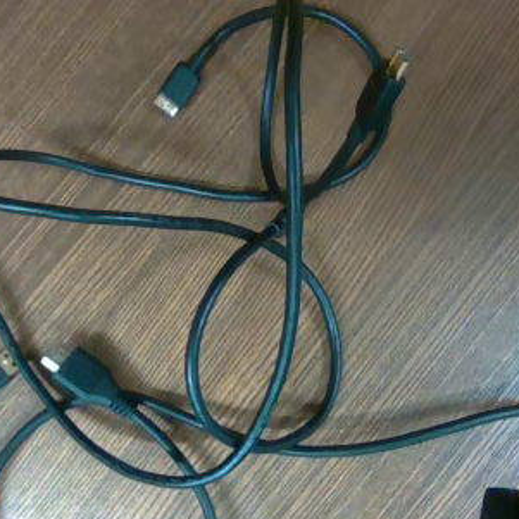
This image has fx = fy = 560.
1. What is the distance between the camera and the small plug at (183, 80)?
11.8 in
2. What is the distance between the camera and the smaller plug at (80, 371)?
10.9 in
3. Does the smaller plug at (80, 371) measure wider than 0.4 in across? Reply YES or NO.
YES
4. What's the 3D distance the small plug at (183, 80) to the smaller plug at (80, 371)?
6.4 in
